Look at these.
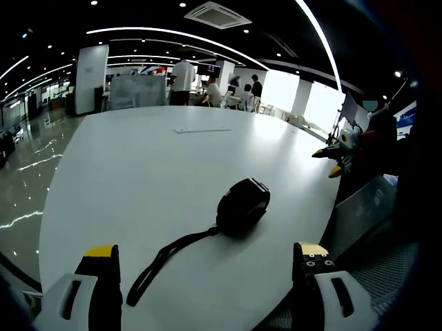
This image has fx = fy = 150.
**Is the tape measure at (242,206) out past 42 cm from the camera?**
No

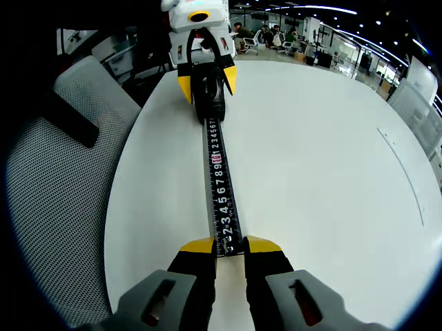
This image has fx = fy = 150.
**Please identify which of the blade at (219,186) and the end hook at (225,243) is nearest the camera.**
The end hook

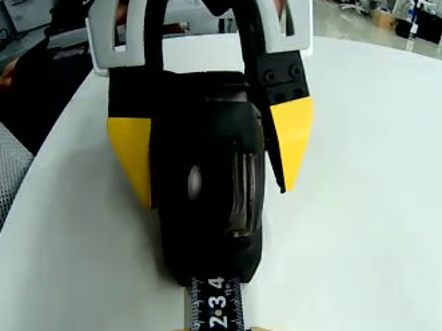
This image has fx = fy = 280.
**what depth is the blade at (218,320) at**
10.8 cm

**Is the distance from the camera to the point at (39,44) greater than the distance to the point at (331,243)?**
Yes

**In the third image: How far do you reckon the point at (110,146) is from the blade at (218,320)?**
17.2 cm

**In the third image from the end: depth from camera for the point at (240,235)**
22.5 cm

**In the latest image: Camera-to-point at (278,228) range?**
16.3 cm

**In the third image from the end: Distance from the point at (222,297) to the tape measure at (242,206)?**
13.5 cm

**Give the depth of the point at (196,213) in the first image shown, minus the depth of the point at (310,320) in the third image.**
12.4 cm

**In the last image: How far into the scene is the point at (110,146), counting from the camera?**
22.7 cm

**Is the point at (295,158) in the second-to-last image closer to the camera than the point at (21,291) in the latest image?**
No

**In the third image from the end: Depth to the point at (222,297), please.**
13.7 cm

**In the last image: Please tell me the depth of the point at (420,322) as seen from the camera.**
11.1 cm

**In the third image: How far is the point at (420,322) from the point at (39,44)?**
87.2 cm

